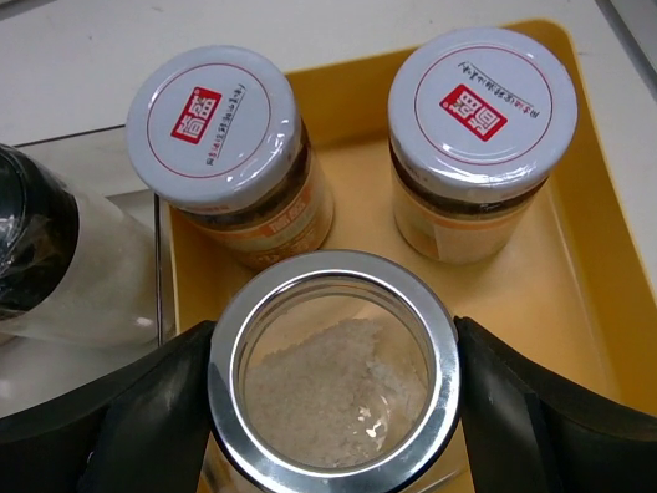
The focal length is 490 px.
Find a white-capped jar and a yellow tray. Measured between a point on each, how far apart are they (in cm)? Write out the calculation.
White-capped jar: at (482, 100), depth ~ 16.0 cm
Yellow tray: at (565, 294), depth ~ 23.5 cm
Gap across the image ~ 9.0 cm
Depth gap = 23.5 - 16.0 = 7.5 cm
Straight-line distance = sqrt(gap across the image**2 + depth gap**2) = sqrt(9.0**2 + 7.5**2) = 11.7 cm
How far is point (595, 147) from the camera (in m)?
0.196
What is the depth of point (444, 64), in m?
0.165
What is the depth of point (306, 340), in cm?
13.4
